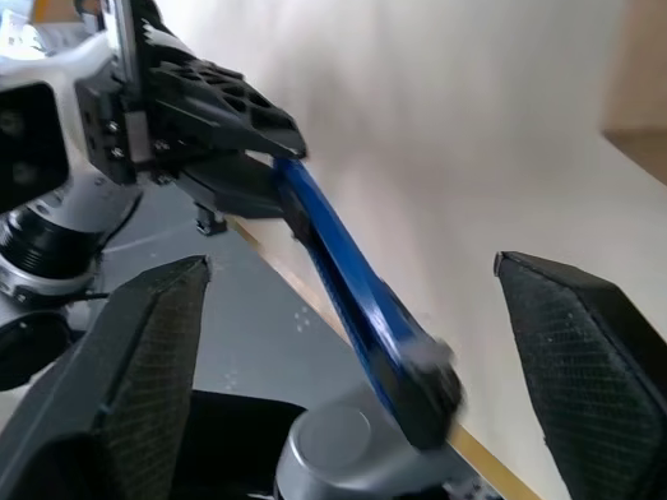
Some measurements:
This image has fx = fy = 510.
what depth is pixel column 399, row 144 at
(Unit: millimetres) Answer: 194 millimetres.
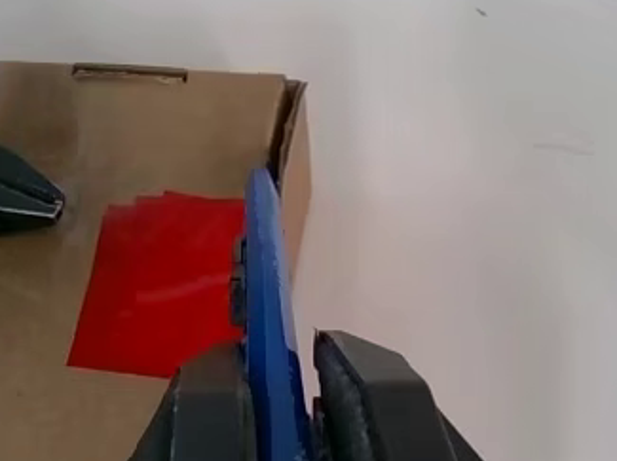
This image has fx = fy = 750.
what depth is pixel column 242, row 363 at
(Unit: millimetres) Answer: 83 millimetres.
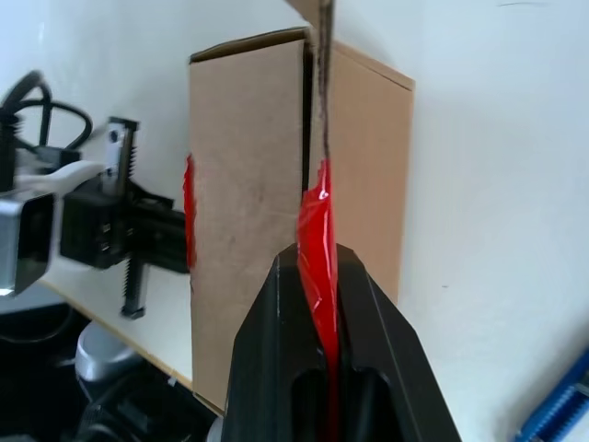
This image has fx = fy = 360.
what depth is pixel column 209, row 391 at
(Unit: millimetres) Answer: 139 millimetres.
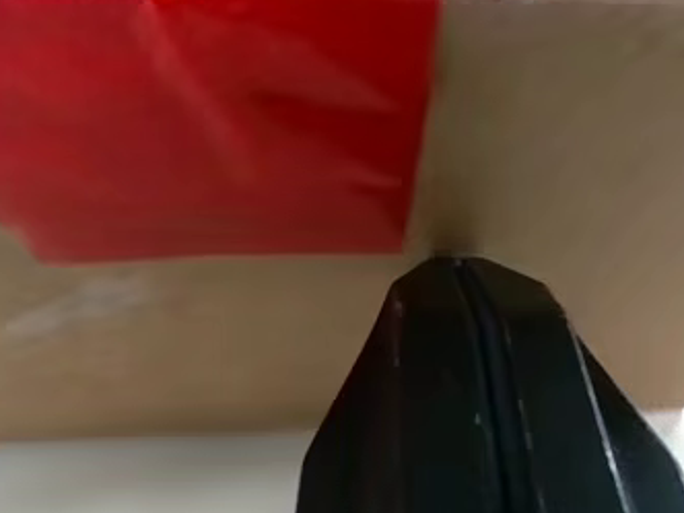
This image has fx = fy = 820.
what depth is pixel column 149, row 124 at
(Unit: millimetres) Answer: 72 millimetres.
